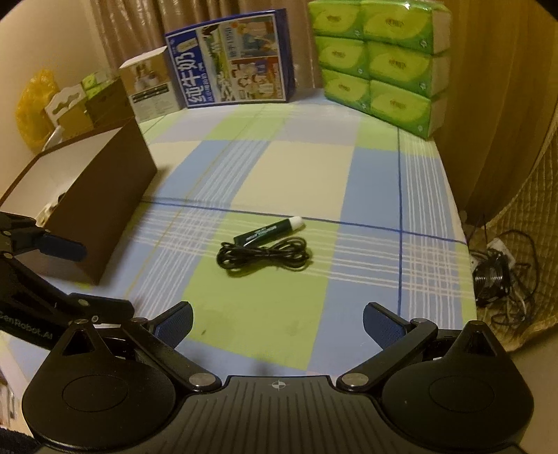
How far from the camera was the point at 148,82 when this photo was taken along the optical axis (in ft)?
1.721

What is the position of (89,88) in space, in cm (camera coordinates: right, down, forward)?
(-114.1, -91.9, 104.9)

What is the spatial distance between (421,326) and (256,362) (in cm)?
17.4

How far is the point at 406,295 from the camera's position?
24.4cm

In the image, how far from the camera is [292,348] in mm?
227

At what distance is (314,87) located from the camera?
0.602 meters

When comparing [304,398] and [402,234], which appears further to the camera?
[402,234]

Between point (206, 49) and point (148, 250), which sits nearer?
point (148, 250)

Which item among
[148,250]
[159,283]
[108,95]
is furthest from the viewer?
[108,95]

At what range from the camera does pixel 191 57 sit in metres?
0.480

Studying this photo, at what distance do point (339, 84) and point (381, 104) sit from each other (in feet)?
0.358

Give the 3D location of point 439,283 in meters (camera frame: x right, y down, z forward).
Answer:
(0.175, 0.046, 0.246)

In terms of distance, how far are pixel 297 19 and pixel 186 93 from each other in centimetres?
35.3

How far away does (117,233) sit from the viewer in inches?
13.19

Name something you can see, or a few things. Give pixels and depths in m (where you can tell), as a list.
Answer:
- tube (269,232): 0.303 m
- cable (265,254)
- box (105,196): 0.301 m
- cloth (300,182): 0.366 m
- blue carton (230,59): 0.477 m

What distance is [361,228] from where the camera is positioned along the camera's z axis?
304 mm

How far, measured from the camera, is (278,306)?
0.837 ft

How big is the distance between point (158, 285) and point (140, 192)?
19.1 cm
